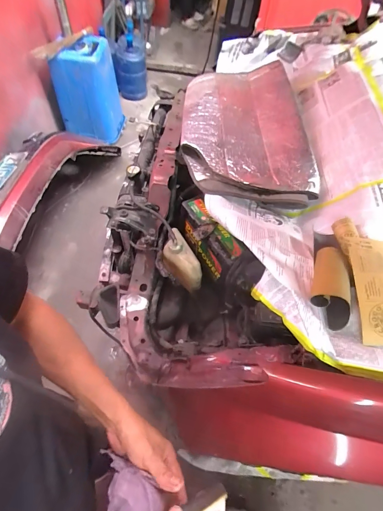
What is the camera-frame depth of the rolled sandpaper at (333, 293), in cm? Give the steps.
Opposite edges: (330, 246), (330, 330)
True size parallel to the image plane ≈ 16.7 cm
Size in pixels = 330 - 246 = 84 px
Focal length ≈ 280 px
Distance = focal length × true size / size in pixels = 280 × 16.7 / 84 = 55.7 cm
